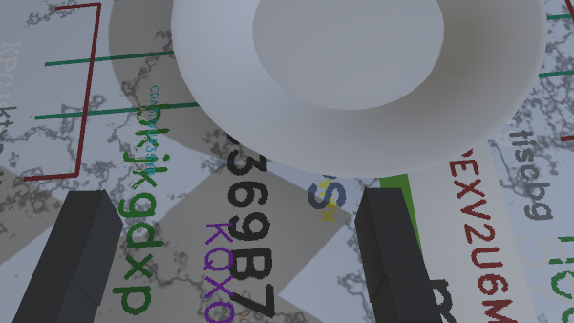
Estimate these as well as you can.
For the plate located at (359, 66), what's the left/right correction for the gripper? [centimetres]

Right by 5.2 cm

Q: lateral offset of point (124, 228) from the end effector's fingertips. [centimetres]

Left by 4.8 cm

need to line the fingers up with point (380, 156), which way, left or right?

Right

Determine whether point (393, 97) is within 4.8 cm of the end-effector fingertips. (Y/N)

N

How far forward until the jaws are level with the plate? [centimetres]

6.4 cm

How much reach is still needed along the approach axis to get level with point (380, 156)? [centimetres]

1.6 cm

